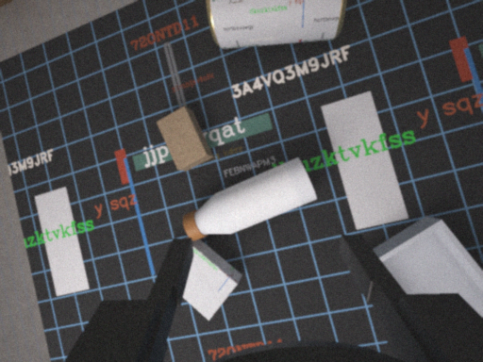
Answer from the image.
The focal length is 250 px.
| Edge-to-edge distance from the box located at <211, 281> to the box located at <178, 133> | 2.9 inches |
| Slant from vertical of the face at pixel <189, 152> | 90 degrees |
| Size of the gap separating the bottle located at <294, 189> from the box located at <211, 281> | 0.2 inches |
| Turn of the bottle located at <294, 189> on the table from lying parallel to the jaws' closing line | 22 degrees |
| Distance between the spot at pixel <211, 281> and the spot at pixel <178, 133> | 6.3 inches |
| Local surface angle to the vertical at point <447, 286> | 90 degrees |
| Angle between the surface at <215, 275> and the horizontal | 0 degrees |
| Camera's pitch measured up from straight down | 11 degrees |
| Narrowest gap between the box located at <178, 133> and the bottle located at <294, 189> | 1.6 inches |
